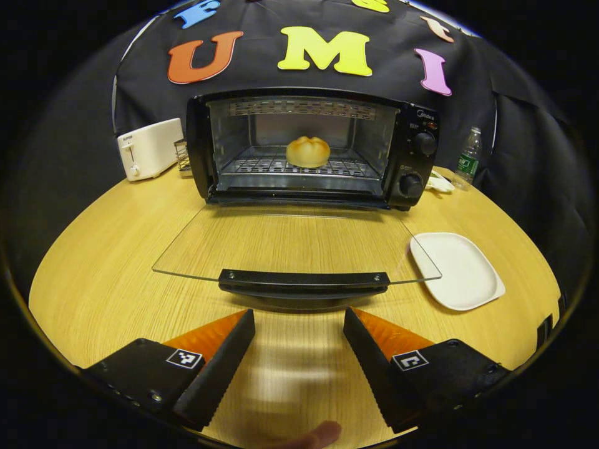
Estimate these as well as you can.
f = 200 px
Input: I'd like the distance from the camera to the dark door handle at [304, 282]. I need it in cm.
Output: 14.0 cm
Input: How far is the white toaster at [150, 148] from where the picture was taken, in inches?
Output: 13.1 in
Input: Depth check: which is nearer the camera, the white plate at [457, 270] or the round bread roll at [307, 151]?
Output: The white plate
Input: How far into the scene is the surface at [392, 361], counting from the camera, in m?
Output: 0.062 m
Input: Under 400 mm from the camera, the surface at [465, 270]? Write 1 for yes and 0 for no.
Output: 1
